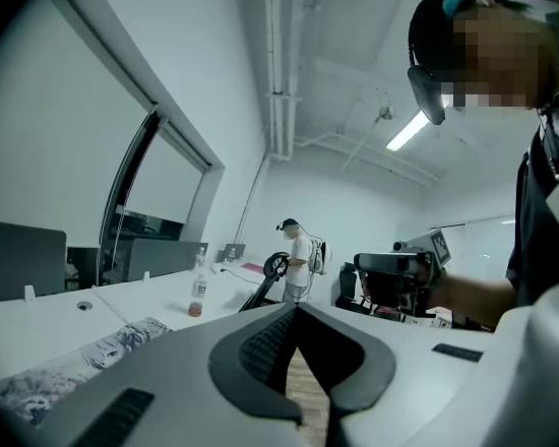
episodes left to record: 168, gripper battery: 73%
[request] Distance of point (164, 276) from the lens (m)? No need to be exact. Just the number.
[reply] 0.9
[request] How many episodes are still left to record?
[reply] 168 episodes
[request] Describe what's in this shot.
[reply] A wide-angle view from a gripper in a white office-like room, with long white desks, dark desk panels, a person in a cap and white shirt standing further back, and another person close by on the right holding a dark device.
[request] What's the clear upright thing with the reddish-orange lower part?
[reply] It's a bottle.
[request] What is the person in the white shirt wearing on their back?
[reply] There's a backpack on their back.
